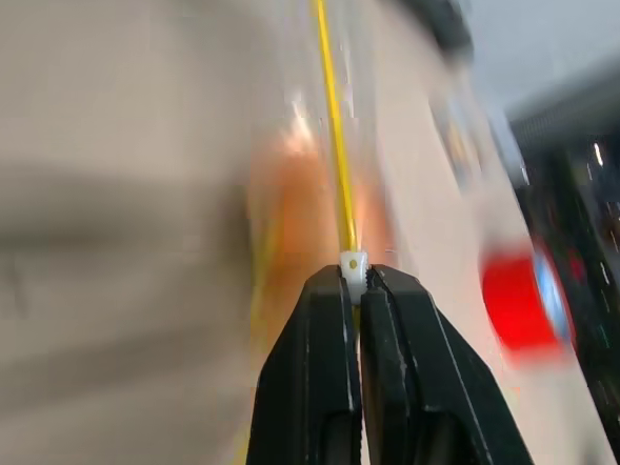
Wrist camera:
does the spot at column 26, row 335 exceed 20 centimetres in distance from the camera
no
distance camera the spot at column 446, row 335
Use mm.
Depth: 67 millimetres.
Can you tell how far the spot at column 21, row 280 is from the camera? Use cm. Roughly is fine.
It's roughly 11 centimetres from the lens.
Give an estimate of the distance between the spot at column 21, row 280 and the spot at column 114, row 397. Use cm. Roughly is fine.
The distance is about 4 centimetres.
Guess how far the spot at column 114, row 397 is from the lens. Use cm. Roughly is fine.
I'd say 12 centimetres.
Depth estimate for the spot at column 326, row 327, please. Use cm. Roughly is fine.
Close to 7 centimetres.
